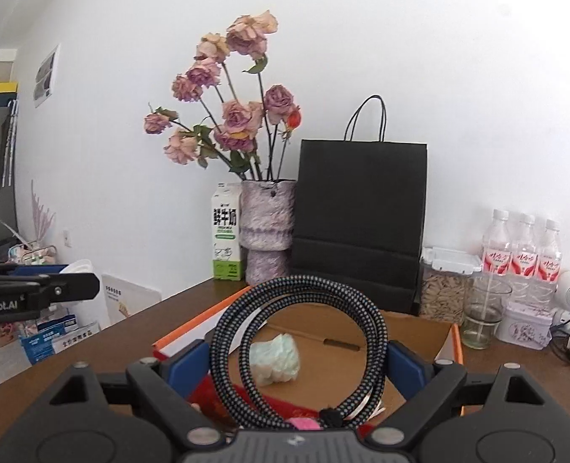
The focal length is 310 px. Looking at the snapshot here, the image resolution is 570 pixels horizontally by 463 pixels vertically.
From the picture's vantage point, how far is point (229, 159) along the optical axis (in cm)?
67.4

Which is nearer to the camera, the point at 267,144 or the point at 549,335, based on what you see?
the point at 549,335

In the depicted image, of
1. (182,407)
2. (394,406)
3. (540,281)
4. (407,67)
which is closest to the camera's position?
(182,407)

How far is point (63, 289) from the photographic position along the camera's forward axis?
0.497ft

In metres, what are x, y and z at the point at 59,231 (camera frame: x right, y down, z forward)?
(-1.276, -0.042, 1.437)

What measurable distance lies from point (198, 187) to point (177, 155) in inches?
11.35

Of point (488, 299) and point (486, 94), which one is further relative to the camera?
point (486, 94)

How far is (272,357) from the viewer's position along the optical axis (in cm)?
34.9

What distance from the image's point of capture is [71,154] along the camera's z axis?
1268 mm

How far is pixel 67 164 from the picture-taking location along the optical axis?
1301 millimetres

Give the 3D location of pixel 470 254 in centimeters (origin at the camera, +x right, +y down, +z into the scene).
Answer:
(38.0, 3.8, 56.1)

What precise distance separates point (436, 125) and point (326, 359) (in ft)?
1.677

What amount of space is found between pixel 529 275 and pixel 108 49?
1656 millimetres

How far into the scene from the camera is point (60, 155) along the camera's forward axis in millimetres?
1330

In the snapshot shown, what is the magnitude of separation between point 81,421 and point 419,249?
555 millimetres

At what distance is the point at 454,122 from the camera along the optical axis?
0.559m

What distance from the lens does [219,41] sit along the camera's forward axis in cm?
53.7

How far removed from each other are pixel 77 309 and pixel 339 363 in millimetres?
1664

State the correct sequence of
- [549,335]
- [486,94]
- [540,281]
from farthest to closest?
[486,94]
[540,281]
[549,335]

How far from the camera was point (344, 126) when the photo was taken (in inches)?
26.42

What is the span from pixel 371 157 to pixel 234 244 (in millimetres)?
377

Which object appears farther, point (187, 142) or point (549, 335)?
point (187, 142)

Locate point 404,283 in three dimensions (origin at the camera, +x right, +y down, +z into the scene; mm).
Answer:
(220, 92, 543)
